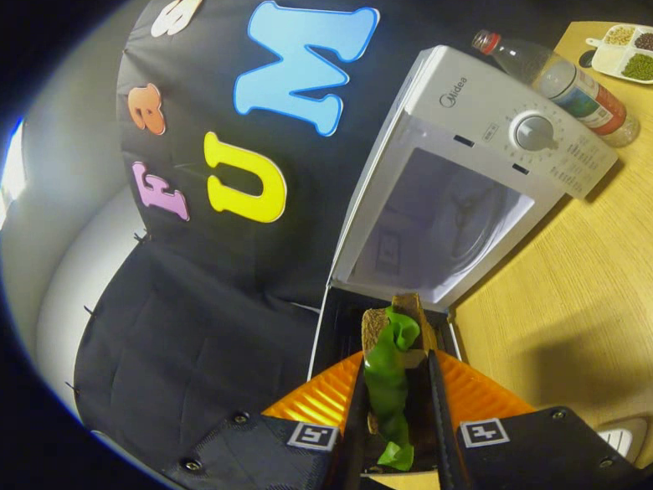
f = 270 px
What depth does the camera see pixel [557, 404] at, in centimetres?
Around 16.1 cm

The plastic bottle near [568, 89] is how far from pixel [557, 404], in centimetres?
Around 37.1 cm

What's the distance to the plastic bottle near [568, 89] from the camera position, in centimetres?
Around 13.4 cm

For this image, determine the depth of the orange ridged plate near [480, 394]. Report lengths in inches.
Around 3.0 in

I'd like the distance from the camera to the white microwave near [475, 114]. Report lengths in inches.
Around 6.9 in

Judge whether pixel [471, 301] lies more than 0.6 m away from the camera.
Nope

